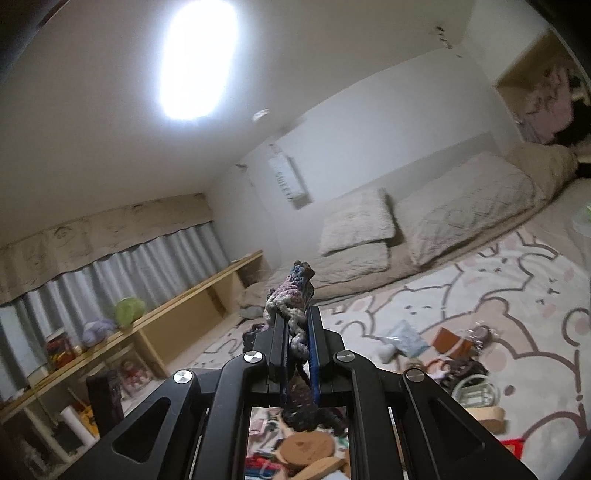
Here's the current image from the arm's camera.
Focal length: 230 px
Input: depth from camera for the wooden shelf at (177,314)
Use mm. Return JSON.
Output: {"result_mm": 1152}
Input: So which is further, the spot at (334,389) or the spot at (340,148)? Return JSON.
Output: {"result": "spot at (340,148)"}
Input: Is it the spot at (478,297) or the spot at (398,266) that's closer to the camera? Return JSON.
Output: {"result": "spot at (478,297)"}
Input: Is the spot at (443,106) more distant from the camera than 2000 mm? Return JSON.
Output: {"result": false}
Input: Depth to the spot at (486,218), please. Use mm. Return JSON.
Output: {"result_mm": 644}
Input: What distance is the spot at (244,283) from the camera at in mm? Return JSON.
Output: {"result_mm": 1675}
